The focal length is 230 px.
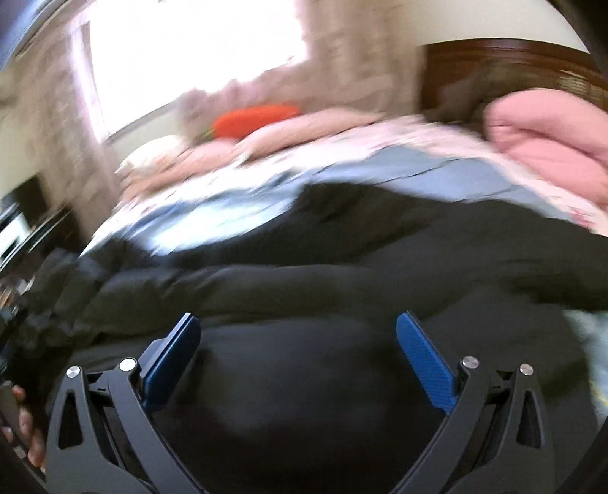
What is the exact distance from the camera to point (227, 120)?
1067mm

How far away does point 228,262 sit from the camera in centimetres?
24.3

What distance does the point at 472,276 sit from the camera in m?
0.155

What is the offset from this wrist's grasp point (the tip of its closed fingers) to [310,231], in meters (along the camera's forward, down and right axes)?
(0.122, -0.054, 0.010)

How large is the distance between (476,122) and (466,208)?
2.579ft

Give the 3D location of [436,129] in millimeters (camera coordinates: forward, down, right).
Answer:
(791, -513, 586)

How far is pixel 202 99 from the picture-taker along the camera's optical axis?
104.0 centimetres

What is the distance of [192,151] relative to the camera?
982 millimetres

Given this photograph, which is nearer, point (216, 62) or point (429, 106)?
point (216, 62)

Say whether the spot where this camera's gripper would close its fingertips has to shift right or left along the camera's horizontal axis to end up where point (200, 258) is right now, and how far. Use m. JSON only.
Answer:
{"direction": "left", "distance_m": 0.117}

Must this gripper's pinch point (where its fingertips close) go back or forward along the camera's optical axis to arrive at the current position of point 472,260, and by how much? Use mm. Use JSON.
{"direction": "forward", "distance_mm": 40}

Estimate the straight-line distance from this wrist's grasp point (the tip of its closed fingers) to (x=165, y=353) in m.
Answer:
0.077

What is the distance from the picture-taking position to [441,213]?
25.0cm

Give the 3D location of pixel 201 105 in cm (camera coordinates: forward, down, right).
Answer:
(106.0, -80.2, -55.7)

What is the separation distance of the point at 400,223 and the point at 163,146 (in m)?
1.099

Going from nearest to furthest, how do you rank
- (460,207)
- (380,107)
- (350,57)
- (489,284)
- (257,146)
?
(489,284) → (460,207) → (257,146) → (350,57) → (380,107)

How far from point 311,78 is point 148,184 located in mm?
1053

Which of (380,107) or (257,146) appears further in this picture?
(380,107)

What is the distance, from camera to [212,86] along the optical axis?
1.011 metres

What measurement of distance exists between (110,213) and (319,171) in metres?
1.435

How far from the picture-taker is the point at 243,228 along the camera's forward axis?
16.59 inches

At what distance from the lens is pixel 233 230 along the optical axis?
0.420 m

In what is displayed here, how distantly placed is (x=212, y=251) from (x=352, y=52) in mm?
1459

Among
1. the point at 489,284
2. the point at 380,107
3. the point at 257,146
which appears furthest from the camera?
the point at 380,107

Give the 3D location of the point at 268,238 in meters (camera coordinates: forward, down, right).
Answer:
(0.249, -0.010, -0.034)

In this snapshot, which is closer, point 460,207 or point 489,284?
point 489,284

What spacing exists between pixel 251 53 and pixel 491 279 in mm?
1432
